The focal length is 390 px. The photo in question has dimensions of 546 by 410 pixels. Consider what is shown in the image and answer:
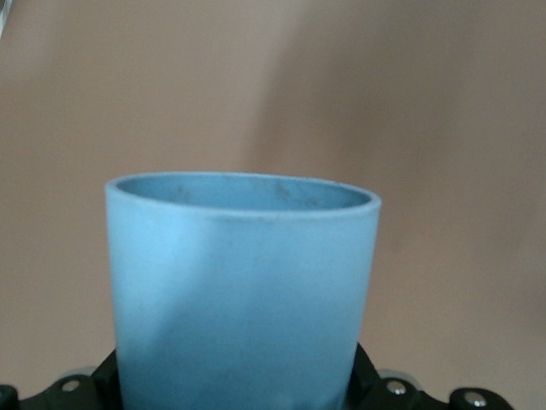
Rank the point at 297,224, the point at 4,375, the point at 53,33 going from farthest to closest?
the point at 4,375, the point at 53,33, the point at 297,224

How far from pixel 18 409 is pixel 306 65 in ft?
1.736

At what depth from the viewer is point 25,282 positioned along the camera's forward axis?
57.9 centimetres

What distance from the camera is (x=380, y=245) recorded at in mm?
576

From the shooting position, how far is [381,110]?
1.836 feet

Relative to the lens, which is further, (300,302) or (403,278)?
(403,278)

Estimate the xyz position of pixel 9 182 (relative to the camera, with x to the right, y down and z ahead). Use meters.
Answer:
(-0.388, -0.033, 0.567)

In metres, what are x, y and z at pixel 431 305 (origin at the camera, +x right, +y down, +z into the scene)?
(0.235, 0.149, 0.583)

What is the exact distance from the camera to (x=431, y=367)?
0.591 m

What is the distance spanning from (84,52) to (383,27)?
42.5cm

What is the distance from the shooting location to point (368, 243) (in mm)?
107

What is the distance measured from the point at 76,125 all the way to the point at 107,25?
14.7 cm

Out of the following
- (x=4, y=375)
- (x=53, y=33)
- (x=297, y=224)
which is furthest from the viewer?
(x=4, y=375)

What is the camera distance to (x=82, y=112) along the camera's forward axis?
559mm

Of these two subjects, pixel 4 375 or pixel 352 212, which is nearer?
pixel 352 212

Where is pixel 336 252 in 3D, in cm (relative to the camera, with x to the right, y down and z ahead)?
(1.5, 1.1, 9.4)

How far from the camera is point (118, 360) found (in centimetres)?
10.9

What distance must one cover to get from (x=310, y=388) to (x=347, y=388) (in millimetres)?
29

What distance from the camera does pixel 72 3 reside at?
546 mm

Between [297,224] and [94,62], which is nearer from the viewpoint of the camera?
[297,224]

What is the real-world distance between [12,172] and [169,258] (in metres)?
0.600

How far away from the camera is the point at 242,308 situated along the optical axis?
3.58 inches
